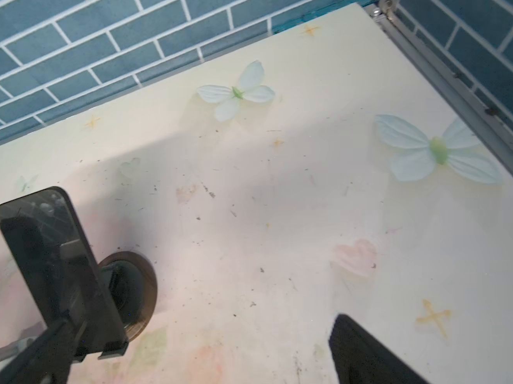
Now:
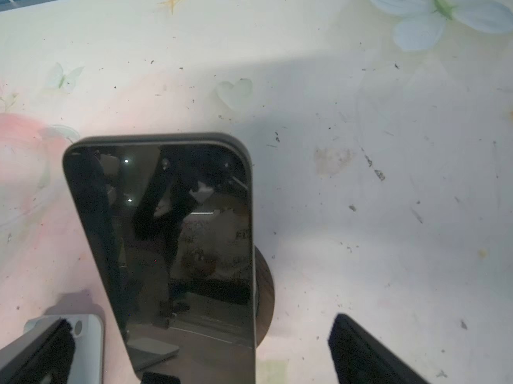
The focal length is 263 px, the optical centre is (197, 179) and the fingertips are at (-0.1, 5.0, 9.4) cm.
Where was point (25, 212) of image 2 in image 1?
out of view
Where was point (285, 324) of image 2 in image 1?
[164, 303]
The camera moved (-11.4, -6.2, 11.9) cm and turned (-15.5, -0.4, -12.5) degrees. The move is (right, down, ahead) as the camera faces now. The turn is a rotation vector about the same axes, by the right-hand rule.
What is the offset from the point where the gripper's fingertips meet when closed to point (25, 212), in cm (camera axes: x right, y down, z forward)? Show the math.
Match in image 1: out of view, so can't triangulate
Depth by eye ~ 26.2 cm
Right of the camera ~ -17.1 cm
Down from the camera ~ 3.1 cm
From the fingertips = (right, down, depth) - fingertips = (-17.1, 3.1, 26.2) - (-0.1, 5.0, 9.4) = (-17.0, -1.9, 16.8) cm
Would the fingertips close on that exact spot? no
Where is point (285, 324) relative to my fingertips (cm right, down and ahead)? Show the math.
Match in image 1: (164, 303)
Lens distortion: small
With the camera's turn undone = (164, 303) rotated by (15.5, 0.4, 12.5) degrees = (152, 216)
Shift in x = 152 - 285 = -133 px
Pixels from centre = 152 - 197 = -45 px
Depth = (focal length * move right - pixels from centre * move ahead) / shift = (263 * (-11.4) - (-45) * 11.9) / (-133) = (-2998.2 - (-535.5)) / (-133) = -2462.7 / (-133) = 18.5 cm
Right of the camera ~ 6.2 cm
Down from the camera ~ 9.5 cm
From the fingertips = (right, down, depth) - fingertips = (6.2, 9.5, 18.5) - (-0.1, 5.0, 9.4) = (6.3, 4.5, 9.1) cm
Would the fingertips close on that exact spot? no
